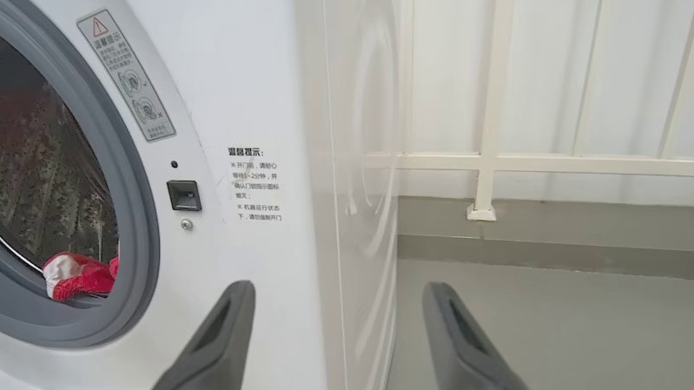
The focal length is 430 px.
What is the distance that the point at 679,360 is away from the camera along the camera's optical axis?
2.506ft

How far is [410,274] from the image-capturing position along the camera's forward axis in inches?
42.84

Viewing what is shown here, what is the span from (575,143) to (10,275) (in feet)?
3.959

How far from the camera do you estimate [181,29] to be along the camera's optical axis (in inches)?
9.38

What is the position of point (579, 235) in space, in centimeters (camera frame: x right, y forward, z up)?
(58.9, 110.3, -10.6)

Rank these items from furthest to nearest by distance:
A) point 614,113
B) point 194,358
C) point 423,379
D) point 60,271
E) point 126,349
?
1. point 614,113
2. point 423,379
3. point 60,271
4. point 126,349
5. point 194,358

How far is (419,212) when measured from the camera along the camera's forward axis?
1.308 metres

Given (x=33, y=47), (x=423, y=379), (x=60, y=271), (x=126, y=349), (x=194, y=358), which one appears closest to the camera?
(x=194, y=358)

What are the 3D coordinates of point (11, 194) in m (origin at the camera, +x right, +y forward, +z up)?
(-0.489, 0.596, 0.003)

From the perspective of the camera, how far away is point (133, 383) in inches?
15.15

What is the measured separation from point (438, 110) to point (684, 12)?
61.3 cm

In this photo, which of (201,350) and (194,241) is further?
(194,241)

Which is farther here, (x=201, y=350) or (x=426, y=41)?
(x=426, y=41)

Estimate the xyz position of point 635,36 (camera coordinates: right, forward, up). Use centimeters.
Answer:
(71.5, 114.5, 39.1)

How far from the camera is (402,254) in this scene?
117.6 centimetres

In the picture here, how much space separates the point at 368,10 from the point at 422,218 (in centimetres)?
92.3

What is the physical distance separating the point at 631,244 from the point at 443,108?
60.6cm

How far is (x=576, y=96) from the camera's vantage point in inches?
47.92

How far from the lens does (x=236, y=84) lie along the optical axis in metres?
0.242

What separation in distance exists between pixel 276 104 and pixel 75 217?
23.39 inches

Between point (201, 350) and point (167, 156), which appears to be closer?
point (201, 350)

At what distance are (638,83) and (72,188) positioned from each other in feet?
4.353

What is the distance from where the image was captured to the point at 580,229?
1.142 metres
